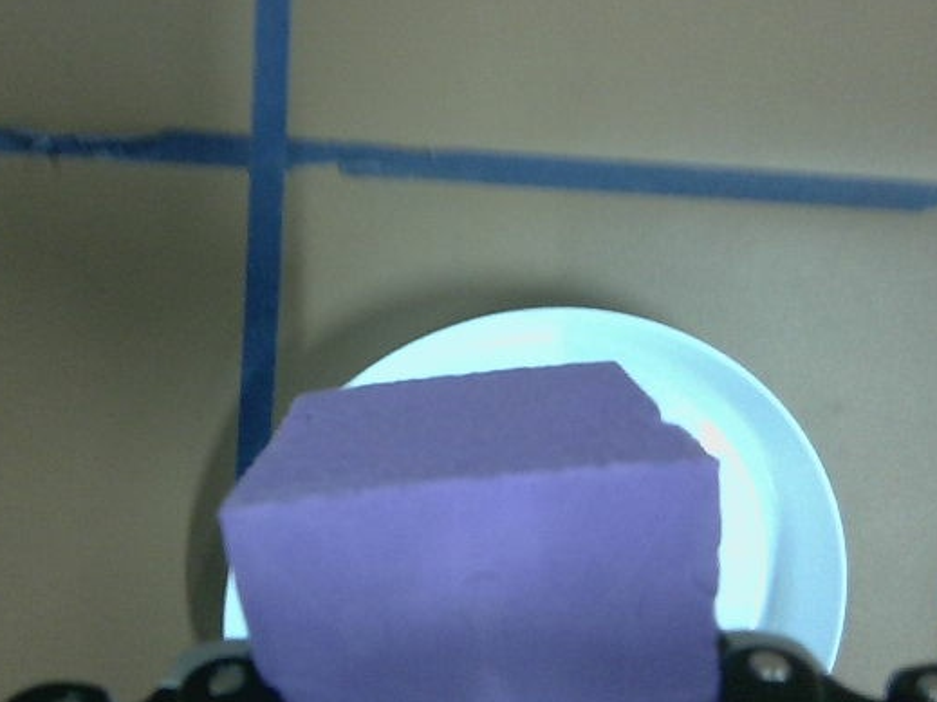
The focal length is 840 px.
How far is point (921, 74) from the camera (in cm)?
28.9
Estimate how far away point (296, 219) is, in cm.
26.9
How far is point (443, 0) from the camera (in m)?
0.26
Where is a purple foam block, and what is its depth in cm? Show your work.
Location: (477, 544)
Endpoints: (226, 539), (717, 539)
Apparent size = 717 - 226 = 491 px
Actual size ≈ 6.4 cm
Distance from the camera = focal length × actual size / apparent size = 840 × 6.4 / 491 = 10.9 cm
